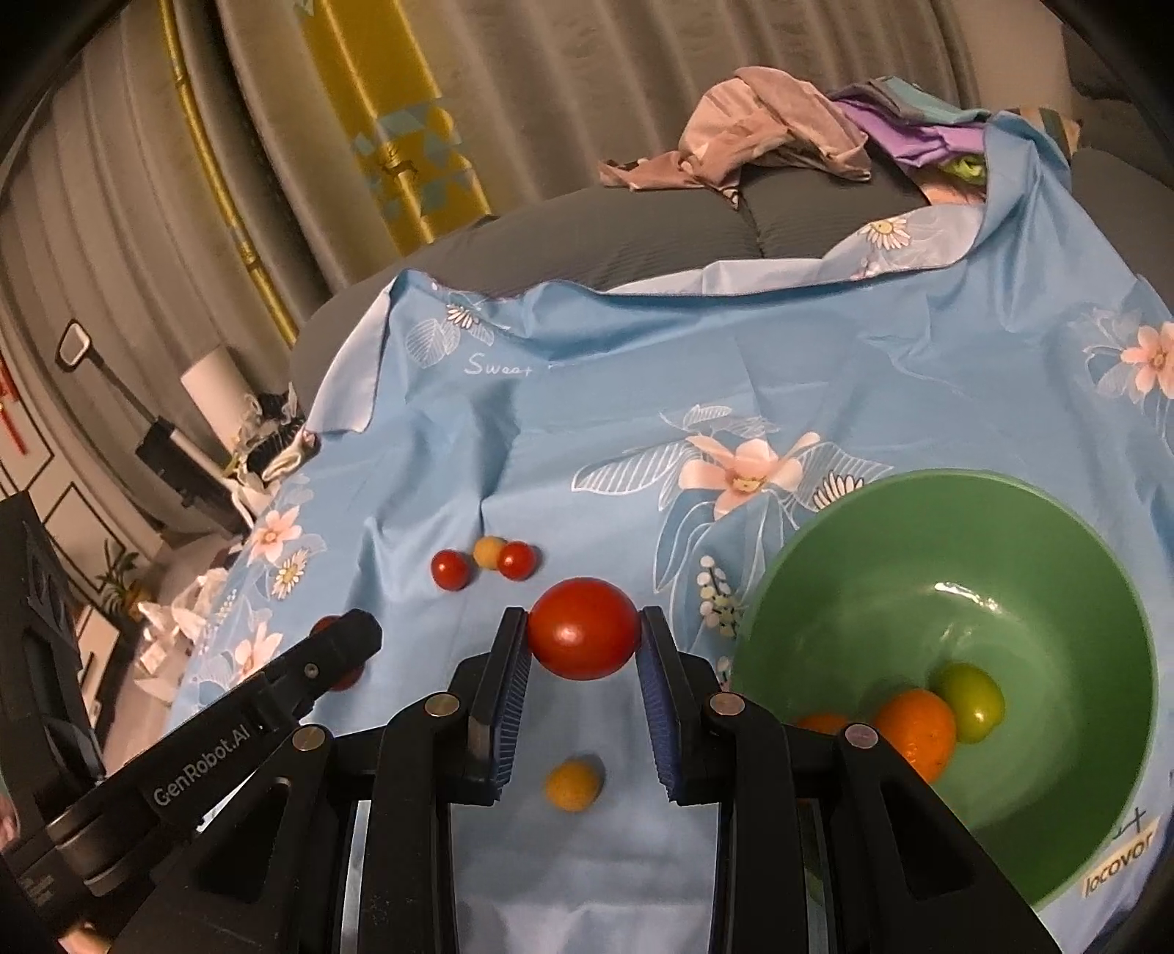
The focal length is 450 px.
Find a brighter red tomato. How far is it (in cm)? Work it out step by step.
Pixel: (584, 637)
Edges: (528, 629), (638, 629)
Apparent span = 638 - 528 = 110 px
Real span ~ 2.7 cm
Distance = focal length * real span / apparent span = 450 * 2.7 / 110 = 11.0 cm
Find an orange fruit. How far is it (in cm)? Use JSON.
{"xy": [918, 731], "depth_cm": 12.7}
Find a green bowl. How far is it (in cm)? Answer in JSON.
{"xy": [866, 529], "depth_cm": 18.9}
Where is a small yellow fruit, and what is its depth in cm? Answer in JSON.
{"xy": [573, 784], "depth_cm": 18.6}
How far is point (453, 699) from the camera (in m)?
0.078
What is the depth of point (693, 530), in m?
0.263
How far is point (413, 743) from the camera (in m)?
0.066
